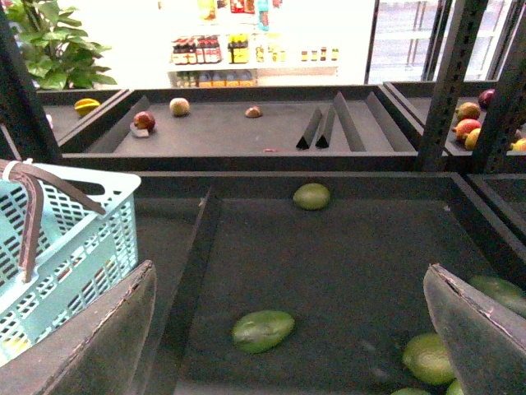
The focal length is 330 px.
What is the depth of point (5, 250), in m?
0.571
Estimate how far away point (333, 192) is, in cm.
85.9
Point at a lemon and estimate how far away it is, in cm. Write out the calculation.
Position in the image: (313, 197)
Endpoints: (293, 196), (329, 196)
Apparent size = 329 − 293 = 36 px
Actual size ≈ 9.0 cm
Depth = focal length × actual size / apparent size = 330 × 9.0 / 36 = 82.5 cm
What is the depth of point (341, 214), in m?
0.815
